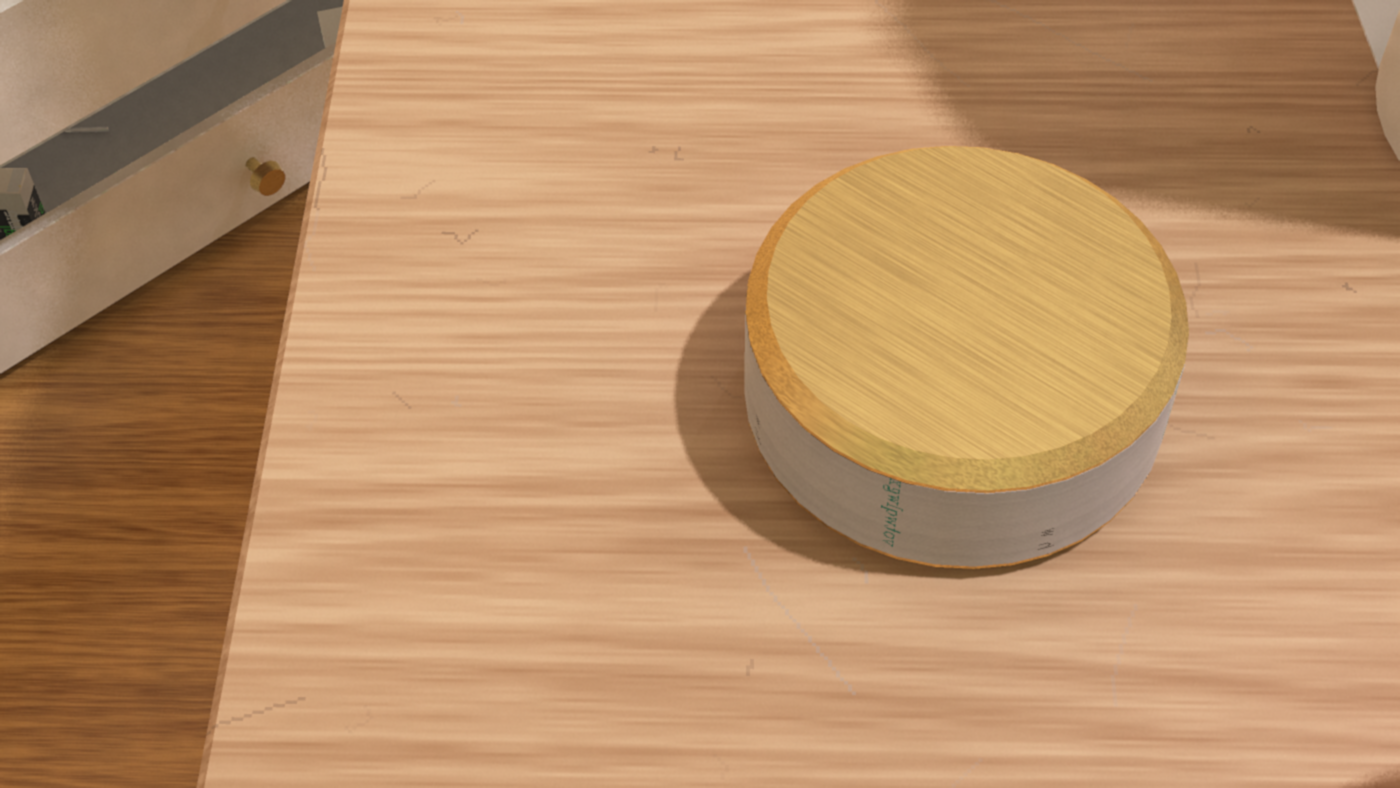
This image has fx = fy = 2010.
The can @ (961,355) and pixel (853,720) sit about 7 centimeters from each other.
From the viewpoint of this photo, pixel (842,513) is 38 centimeters away.
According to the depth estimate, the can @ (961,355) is 38 centimeters from the camera.
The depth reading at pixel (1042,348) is 38 centimeters.
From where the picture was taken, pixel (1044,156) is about 45 centimeters away.
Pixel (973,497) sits 36 centimeters from the camera.
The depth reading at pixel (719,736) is 37 centimeters.
